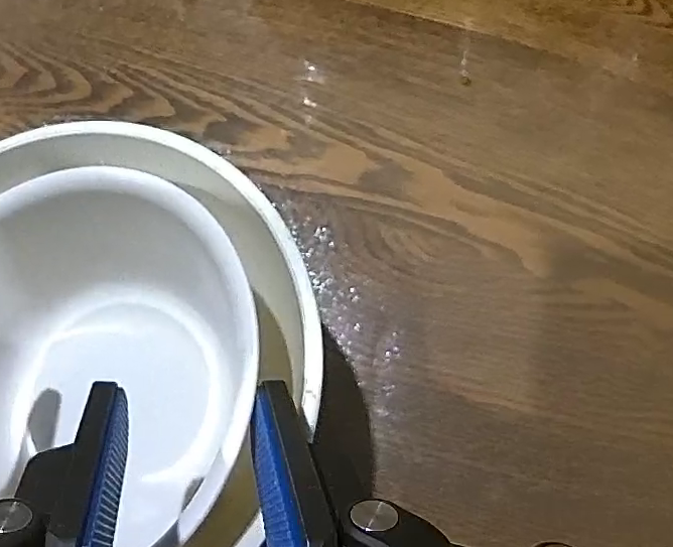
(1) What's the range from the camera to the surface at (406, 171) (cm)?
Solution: ~22.1cm
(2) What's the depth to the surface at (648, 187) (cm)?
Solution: ~21.6cm
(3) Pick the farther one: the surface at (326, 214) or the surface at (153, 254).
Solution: the surface at (326, 214)
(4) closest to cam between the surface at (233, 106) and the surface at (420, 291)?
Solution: the surface at (420, 291)
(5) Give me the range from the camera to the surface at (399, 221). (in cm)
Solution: ~21.2cm
